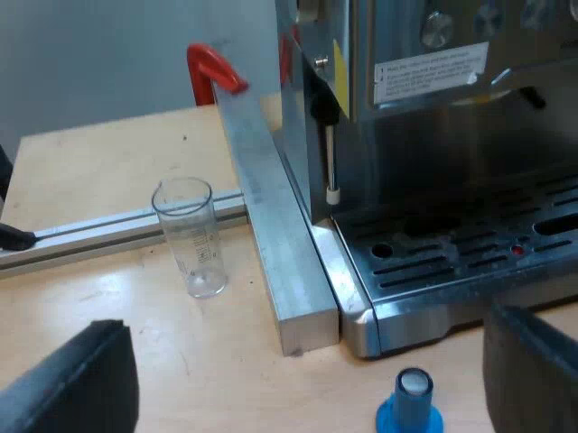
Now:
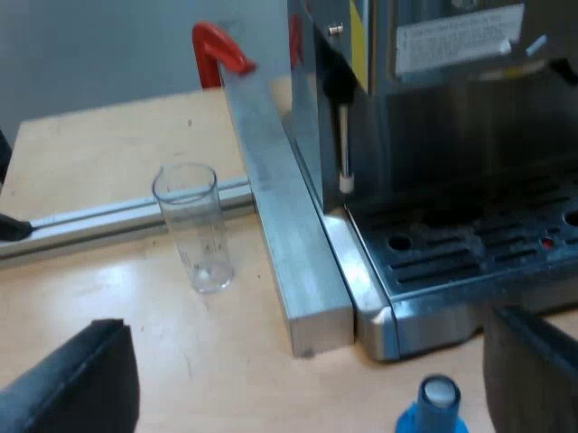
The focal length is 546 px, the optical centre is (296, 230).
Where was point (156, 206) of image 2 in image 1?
[155, 217]
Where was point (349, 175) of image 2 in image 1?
[335, 188]
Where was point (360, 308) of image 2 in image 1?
[345, 311]
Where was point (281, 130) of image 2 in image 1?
[272, 145]
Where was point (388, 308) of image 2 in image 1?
[370, 310]
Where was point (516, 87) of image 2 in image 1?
[487, 109]
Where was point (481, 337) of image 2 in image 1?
[457, 338]
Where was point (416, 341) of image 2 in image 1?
[397, 341]
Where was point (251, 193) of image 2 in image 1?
[244, 204]
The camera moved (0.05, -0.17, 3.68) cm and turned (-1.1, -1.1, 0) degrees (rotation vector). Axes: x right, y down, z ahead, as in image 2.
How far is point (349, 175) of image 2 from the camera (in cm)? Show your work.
Same point in image 1: (335, 188)
Lens distortion: small
Corrected for the turn = (335, 188) rotated by (1.1, 1.1, 0) degrees = (346, 177)
Disparity in x = 346 - 349 = -3 px, too small to triangulate
Depth: about 46.1 cm
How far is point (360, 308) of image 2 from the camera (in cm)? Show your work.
Same point in image 1: (345, 311)
Lens distortion: small
Corrected for the turn = (345, 311) rotated by (1.1, 1.1, 0) degrees = (355, 300)
Disparity in y = 300 - 308 = -8 px, too small to triangulate
Depth: about 41.2 cm
